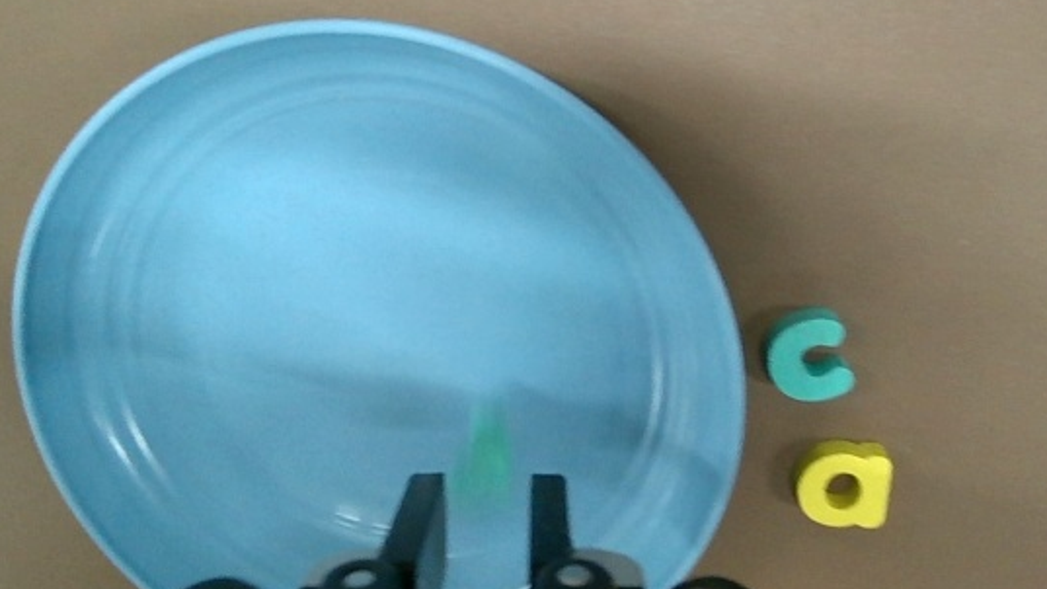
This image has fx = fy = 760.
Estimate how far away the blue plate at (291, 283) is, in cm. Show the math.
Real size: about 19.4 cm
Edges: (26, 228), (740, 461)
Apparent size = sqrt((740 - 26)^2 + (461 - 228)^2) = 751 px
Distance = focal length * real size / apparent size = 760 * 19.4 / 751 = 19.6 cm
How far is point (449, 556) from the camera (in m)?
0.232
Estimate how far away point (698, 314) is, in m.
0.188
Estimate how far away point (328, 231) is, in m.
0.208
